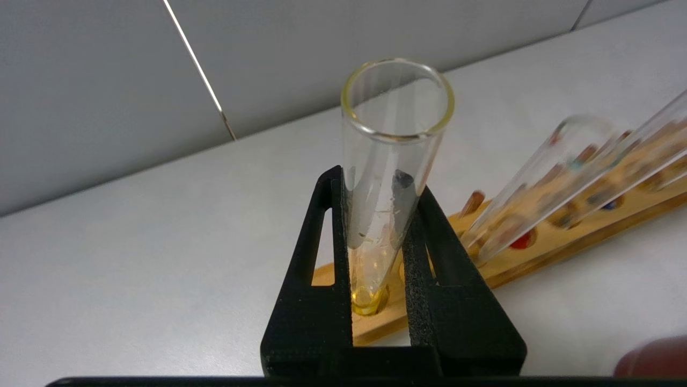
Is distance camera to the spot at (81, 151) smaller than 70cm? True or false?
true

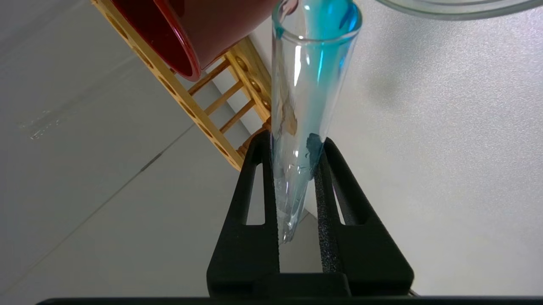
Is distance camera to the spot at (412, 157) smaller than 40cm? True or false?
true

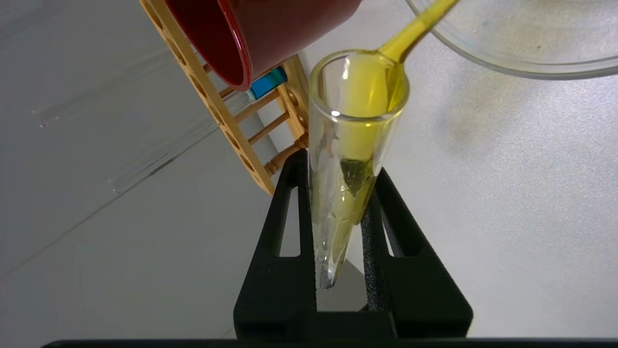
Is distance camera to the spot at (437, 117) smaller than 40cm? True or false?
true

